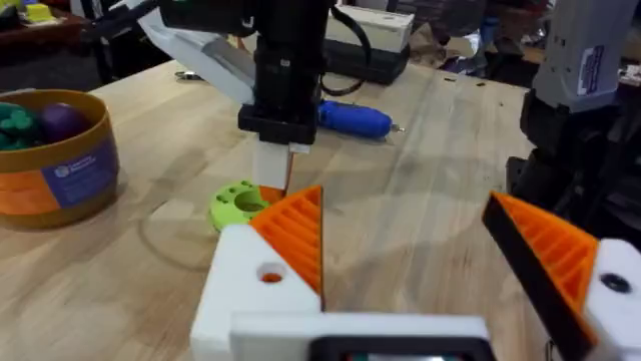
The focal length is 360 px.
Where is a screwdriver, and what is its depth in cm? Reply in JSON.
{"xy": [353, 119], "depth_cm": 57.2}
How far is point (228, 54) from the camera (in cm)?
32.4
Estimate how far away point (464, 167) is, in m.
0.549
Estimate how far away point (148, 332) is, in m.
0.295
